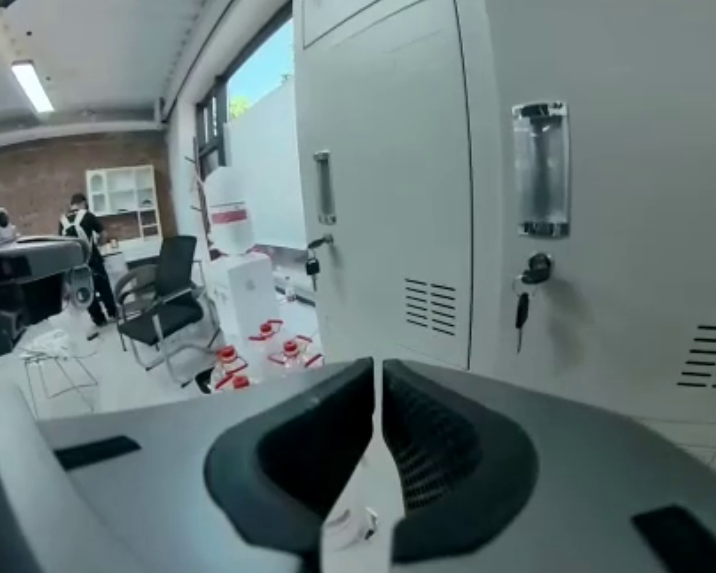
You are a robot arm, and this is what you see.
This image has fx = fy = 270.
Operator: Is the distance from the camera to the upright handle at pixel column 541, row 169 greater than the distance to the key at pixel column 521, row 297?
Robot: no
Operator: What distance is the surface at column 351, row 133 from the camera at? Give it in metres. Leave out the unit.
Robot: 0.340
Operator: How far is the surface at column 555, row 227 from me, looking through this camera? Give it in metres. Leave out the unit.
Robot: 0.206
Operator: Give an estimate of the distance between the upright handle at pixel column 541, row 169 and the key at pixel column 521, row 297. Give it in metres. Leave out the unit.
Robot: 0.125
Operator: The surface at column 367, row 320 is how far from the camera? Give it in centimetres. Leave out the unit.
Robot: 44.1
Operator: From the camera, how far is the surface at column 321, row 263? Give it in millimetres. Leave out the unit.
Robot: 482
